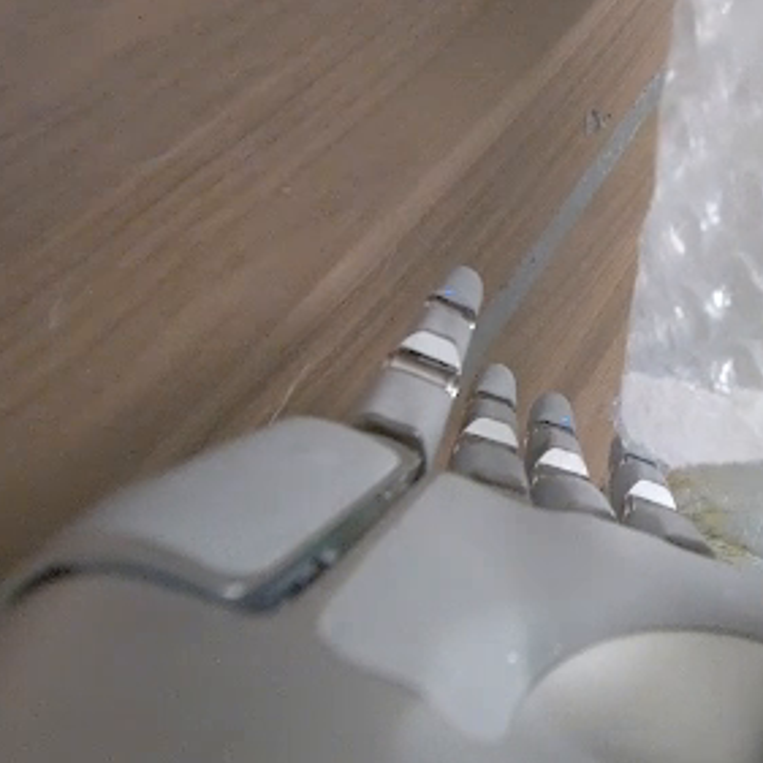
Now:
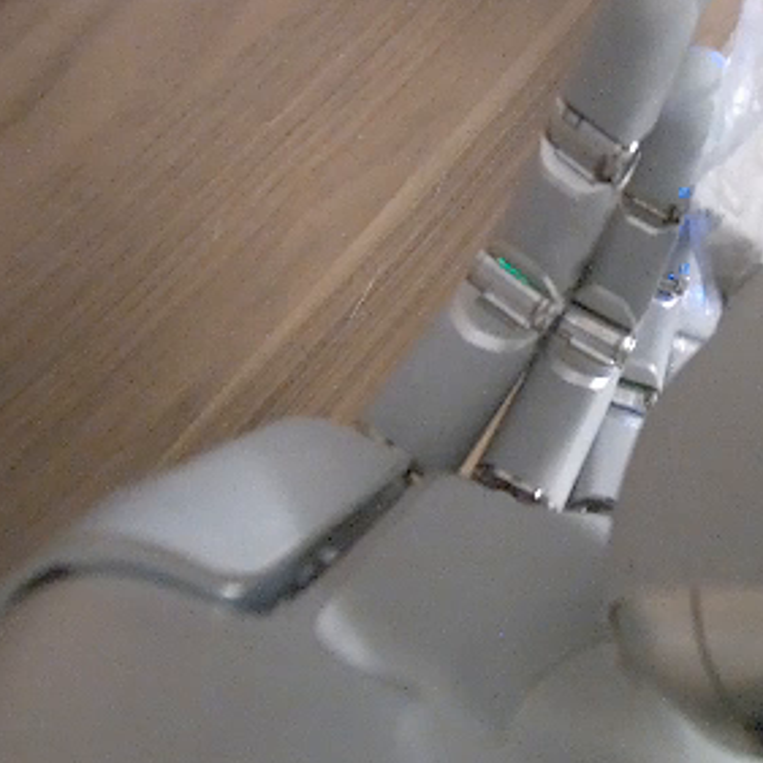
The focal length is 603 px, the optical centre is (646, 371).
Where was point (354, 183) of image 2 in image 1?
[277, 250]
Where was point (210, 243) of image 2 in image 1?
[44, 330]
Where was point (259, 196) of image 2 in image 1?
[133, 263]
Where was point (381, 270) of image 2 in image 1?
[308, 366]
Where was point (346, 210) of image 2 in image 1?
[263, 286]
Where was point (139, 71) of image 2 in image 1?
out of view
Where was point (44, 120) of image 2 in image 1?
out of view
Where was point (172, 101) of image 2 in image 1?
out of view
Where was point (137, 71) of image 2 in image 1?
out of view
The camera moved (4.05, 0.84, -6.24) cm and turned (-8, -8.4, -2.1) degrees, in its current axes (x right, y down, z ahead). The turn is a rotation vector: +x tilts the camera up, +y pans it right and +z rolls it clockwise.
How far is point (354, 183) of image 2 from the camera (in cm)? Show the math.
Match in image 1: (277, 250)
Lens distortion: small, but non-square pixels can throw off triangulation
Depth ≈ 26.7 cm
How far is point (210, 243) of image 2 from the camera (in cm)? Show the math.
Match in image 1: (44, 330)
Lens distortion: small, but non-square pixels can throw off triangulation
Depth ≈ 22.5 cm
